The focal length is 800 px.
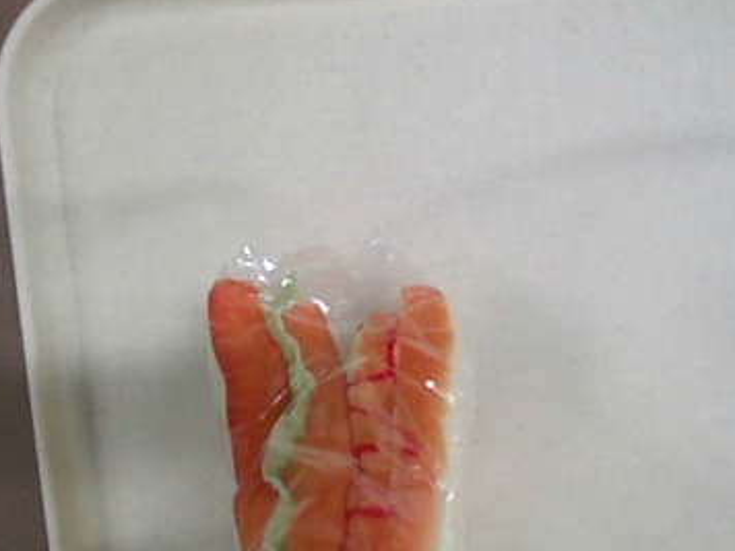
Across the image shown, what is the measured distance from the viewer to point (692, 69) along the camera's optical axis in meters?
0.219

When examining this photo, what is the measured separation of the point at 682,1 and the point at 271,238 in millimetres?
129

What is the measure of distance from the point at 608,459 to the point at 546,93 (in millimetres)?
103

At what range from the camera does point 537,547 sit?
22.2 centimetres

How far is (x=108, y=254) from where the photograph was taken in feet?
0.731

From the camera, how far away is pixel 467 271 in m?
0.221

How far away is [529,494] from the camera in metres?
0.222

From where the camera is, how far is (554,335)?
0.221m

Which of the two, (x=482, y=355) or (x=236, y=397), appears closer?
(x=236, y=397)

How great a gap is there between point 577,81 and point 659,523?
127mm

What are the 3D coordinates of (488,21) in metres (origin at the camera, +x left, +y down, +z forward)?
(-0.033, -0.068, 0.220)

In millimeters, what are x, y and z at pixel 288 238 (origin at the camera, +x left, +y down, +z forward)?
(21, -10, 222)

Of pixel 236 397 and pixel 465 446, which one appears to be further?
pixel 465 446

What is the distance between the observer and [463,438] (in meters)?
0.221

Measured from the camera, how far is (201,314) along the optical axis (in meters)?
0.223

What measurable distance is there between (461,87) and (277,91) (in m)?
0.050

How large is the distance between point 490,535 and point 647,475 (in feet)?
0.157

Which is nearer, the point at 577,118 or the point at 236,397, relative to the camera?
the point at 236,397

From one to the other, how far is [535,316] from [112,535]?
0.440 feet

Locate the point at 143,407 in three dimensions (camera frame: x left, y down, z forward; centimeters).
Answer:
(6.2, 3.7, 22.3)

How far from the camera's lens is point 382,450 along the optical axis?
12.4 cm
